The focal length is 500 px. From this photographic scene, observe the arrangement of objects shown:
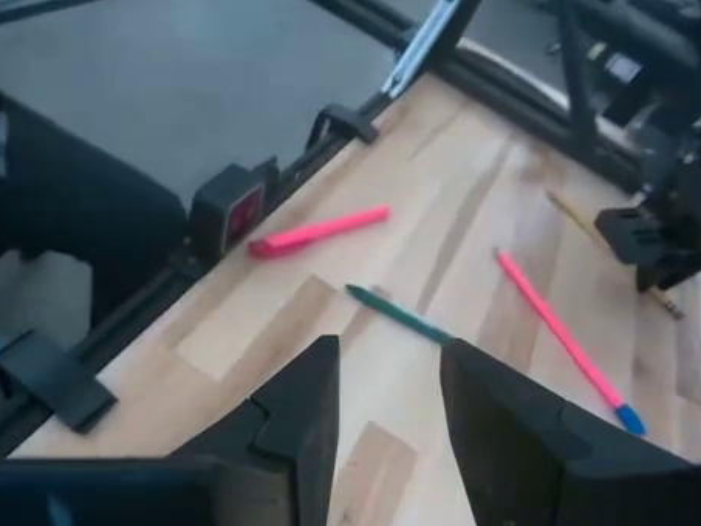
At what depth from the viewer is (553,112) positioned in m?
0.664

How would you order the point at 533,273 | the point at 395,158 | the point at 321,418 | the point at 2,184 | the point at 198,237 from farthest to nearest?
the point at 2,184, the point at 395,158, the point at 533,273, the point at 198,237, the point at 321,418

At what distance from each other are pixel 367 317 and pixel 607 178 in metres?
0.443

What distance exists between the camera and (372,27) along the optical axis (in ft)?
2.173

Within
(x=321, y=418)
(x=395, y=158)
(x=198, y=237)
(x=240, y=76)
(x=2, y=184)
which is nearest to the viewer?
(x=321, y=418)

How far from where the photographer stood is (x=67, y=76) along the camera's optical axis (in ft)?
5.529

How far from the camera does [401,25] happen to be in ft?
2.203

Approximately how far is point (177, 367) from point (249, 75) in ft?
6.490

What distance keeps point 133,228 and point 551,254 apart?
542 mm

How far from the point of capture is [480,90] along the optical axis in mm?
652

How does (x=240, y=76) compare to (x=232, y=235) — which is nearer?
(x=232, y=235)

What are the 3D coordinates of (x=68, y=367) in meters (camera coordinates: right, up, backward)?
(-0.148, -0.055, -0.260)

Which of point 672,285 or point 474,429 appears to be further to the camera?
point 672,285

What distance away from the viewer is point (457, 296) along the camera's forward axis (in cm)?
41.2

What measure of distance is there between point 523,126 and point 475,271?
0.301m

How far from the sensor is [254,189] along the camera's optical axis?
33.2cm

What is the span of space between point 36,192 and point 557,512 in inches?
30.53

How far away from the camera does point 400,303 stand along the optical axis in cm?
38.3

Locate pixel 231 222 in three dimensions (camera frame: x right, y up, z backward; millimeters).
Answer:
(-77, 26, -323)

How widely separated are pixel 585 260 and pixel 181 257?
0.391m

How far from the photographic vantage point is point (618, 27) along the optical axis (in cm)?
96.3

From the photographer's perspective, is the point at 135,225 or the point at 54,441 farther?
the point at 135,225

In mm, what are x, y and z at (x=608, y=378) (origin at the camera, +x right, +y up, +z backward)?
(212, -95, -413)
